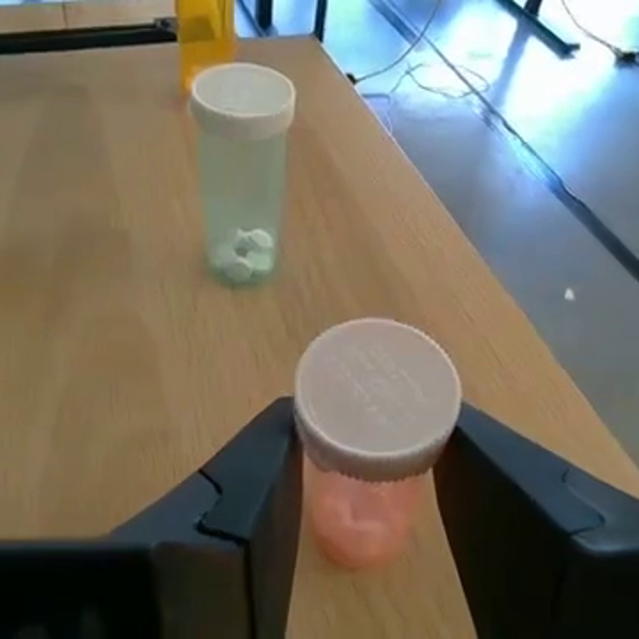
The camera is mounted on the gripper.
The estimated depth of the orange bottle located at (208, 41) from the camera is 227 mm.
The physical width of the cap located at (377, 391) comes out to 24 mm.
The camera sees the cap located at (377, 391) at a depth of 84 mm.
